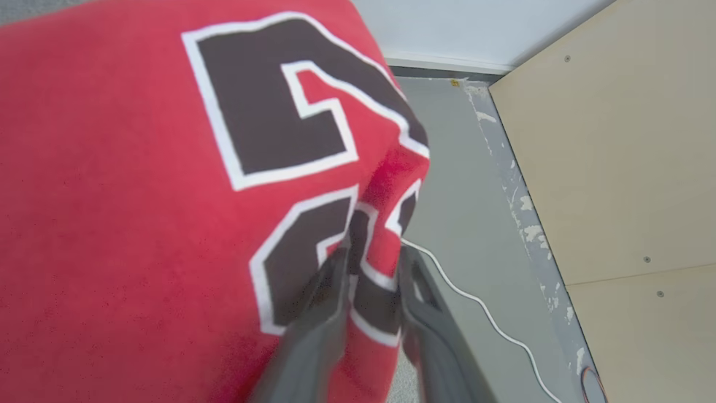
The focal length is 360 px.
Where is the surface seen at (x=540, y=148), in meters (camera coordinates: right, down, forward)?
(0.463, -0.135, 0.902)

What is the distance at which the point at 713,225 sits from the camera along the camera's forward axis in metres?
0.621

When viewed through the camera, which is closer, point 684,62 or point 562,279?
point 684,62

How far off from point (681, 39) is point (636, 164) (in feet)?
0.787

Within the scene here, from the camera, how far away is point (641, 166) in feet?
2.362

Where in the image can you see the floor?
(471, 199)

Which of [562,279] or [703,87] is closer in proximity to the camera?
[703,87]

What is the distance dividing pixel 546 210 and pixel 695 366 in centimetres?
45.9

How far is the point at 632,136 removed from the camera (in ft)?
2.403

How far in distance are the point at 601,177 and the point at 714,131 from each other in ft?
0.702

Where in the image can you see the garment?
(98, 213)

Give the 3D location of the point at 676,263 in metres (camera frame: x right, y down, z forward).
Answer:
(0.654, 0.123, 0.667)

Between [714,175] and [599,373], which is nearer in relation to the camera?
[714,175]

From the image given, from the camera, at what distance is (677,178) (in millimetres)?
667

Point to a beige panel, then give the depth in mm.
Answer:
(682, 139), 658 mm

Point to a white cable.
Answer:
(500, 331)

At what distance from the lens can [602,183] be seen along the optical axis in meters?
0.785

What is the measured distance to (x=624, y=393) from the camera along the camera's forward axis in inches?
28.99

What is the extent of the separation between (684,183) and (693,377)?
1.324 feet

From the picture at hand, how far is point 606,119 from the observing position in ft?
2.540

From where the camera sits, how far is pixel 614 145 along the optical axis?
763 mm
